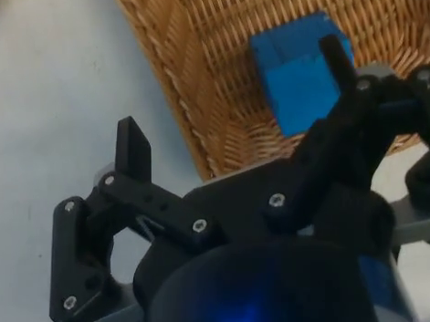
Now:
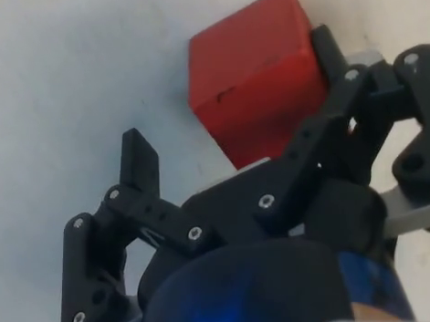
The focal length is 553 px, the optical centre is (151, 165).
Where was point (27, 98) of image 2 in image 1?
out of view
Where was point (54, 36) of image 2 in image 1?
out of view
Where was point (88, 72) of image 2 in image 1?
out of view
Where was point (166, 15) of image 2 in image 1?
out of view
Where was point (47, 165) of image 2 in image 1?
out of view
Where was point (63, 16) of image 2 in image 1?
out of view
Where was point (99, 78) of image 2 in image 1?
out of view
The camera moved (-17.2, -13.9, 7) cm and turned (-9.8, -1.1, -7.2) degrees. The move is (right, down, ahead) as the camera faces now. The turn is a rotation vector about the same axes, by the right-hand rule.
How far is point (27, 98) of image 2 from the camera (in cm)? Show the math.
Same point in image 1: out of view, so can't triangulate
Estimated depth ≈ 28.6 cm
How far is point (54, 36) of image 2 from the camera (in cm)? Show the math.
Same point in image 1: out of view, so can't triangulate
Estimated depth ≈ 26.0 cm
